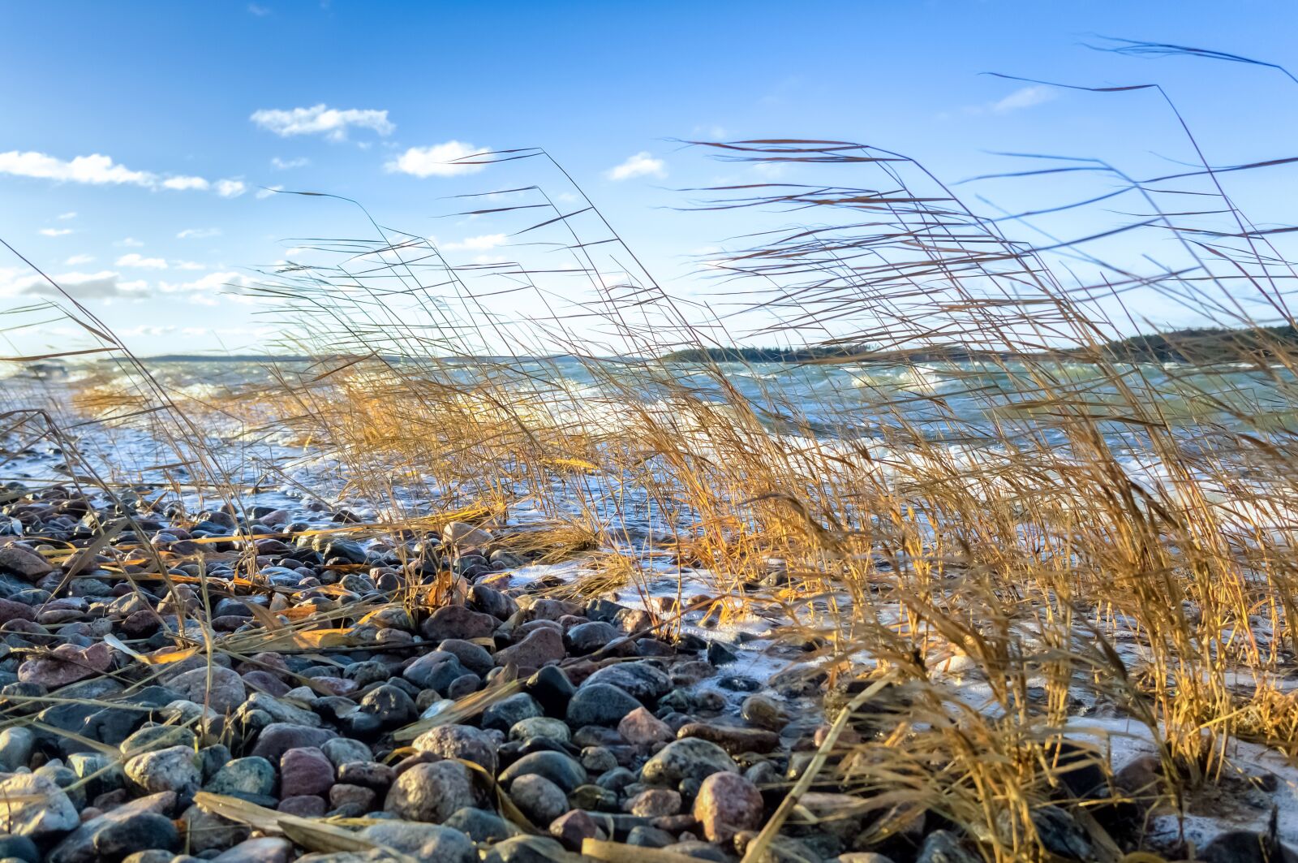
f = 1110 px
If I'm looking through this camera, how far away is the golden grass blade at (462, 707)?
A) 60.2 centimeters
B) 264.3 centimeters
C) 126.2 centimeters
C
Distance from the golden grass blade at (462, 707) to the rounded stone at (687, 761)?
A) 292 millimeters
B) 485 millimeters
A
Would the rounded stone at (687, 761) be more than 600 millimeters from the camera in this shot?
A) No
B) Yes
B
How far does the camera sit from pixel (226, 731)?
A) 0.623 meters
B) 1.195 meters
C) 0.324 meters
B
